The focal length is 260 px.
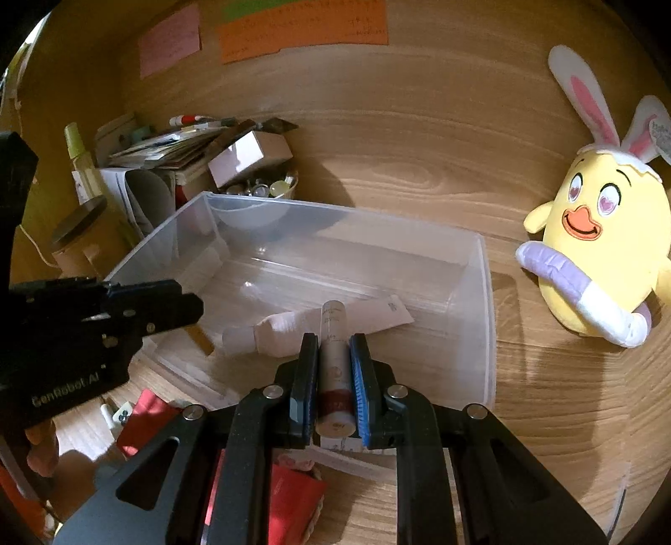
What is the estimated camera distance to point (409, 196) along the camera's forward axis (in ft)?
0.95

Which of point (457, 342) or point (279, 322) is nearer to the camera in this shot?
point (457, 342)

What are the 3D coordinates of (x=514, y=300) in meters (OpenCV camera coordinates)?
(0.181, 0.022, 0.208)

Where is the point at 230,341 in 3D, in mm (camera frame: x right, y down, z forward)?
(-73, 46, 174)

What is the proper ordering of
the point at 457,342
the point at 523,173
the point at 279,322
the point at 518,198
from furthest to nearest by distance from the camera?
1. the point at 518,198
2. the point at 523,173
3. the point at 279,322
4. the point at 457,342

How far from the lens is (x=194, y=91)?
0.26 metres

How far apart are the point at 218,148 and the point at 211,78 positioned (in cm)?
13.7

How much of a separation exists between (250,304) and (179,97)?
0.33 m

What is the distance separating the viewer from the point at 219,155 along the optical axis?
243 millimetres

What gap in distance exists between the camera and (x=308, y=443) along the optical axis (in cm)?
6.6

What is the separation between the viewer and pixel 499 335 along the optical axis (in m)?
0.18

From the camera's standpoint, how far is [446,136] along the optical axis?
22.4cm

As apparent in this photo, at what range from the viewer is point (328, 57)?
0.20m

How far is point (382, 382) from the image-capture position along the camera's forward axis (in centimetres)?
8.6

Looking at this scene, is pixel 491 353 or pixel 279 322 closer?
pixel 491 353

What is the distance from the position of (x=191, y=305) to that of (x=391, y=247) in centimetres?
14.7

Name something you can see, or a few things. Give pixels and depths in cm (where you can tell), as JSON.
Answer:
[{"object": "plush chick", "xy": [599, 234]}, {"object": "slim bottle", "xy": [334, 364], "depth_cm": 10.4}, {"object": "clear bin", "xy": [348, 213]}]

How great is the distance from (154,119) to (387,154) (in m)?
0.38
